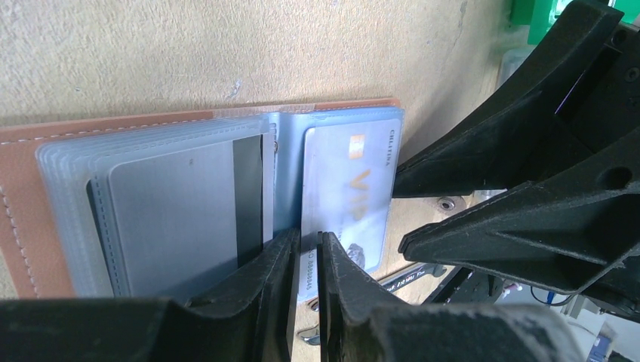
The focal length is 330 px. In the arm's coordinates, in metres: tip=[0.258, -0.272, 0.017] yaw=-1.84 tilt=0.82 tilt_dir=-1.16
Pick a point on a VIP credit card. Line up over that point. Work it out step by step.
VIP credit card: pixel (349, 150)
Spot straight below the gripper: (308, 236)
Error right in the image ≈ 0.021 m
Error up in the image ≈ 0.038 m
Image right, in the arm's axes = (cos(yaw), sin(yaw)) = (cos(-1.84), sin(-1.84)) = (-0.266, -0.964)
Image up, in the arm's axes = (-sin(yaw), cos(yaw)) = (0.964, -0.266)
Move = error right · image right + error up · image up = 0.021 · (-0.266, -0.964) + 0.038 · (0.964, -0.266) = (0.031, -0.030) m
Goal = tip + move = (0.258, -0.272) + (0.031, -0.030) = (0.289, -0.302) m
Distance to move = √(0.031² + (-0.030)²) = 0.043 m
Lined up to begin with (within 0.02 m)? 0.043 ≥ 0.02, so no
